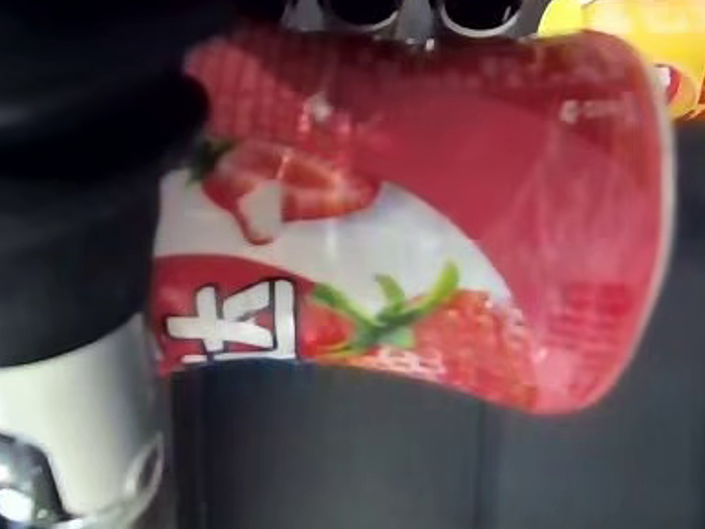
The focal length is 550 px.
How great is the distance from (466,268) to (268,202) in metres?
0.03

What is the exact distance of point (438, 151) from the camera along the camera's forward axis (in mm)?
86

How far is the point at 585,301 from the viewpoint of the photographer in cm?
9.1

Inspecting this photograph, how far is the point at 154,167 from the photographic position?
58 mm

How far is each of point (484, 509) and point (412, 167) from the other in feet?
1.55

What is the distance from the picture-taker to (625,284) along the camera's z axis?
89mm

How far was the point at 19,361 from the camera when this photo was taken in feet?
0.20

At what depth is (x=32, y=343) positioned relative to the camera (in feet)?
0.20

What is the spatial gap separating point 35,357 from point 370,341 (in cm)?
5.1

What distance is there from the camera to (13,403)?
6.5 cm

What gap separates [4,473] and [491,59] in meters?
0.09

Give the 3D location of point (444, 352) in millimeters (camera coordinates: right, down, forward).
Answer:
(14, 14, 95)

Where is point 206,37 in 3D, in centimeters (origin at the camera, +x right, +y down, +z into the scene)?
(-1.6, -2.5, 5.8)

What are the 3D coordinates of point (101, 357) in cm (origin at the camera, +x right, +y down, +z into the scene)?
(-3.2, 1.2, 6.7)

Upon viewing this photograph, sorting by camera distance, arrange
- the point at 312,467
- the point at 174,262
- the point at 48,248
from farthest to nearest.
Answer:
the point at 312,467, the point at 174,262, the point at 48,248

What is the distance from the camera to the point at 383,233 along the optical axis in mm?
87

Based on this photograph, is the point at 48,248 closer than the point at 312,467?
Yes

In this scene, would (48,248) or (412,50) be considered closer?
(48,248)

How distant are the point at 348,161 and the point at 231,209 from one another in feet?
0.06

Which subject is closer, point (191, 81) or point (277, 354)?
point (191, 81)

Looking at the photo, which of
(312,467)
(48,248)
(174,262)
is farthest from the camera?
(312,467)

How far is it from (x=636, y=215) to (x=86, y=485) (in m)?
0.09

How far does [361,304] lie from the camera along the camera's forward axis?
90 millimetres
